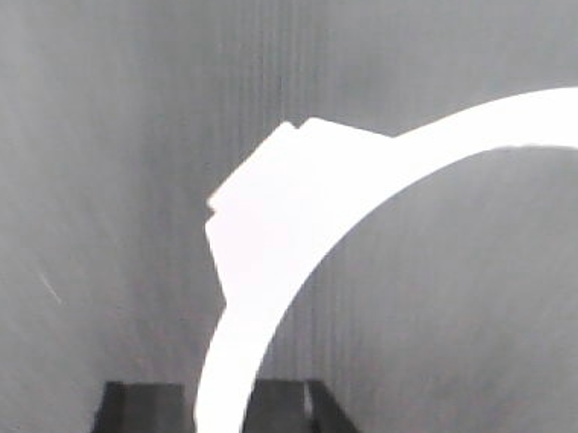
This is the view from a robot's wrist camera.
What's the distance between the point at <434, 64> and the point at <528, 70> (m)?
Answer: 0.023
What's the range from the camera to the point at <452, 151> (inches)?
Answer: 5.0
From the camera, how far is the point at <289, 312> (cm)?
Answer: 18.6
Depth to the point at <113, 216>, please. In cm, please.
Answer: 18.6
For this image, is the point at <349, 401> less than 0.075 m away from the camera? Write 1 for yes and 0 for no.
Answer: 0
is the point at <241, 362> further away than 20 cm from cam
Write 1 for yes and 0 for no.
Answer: 0
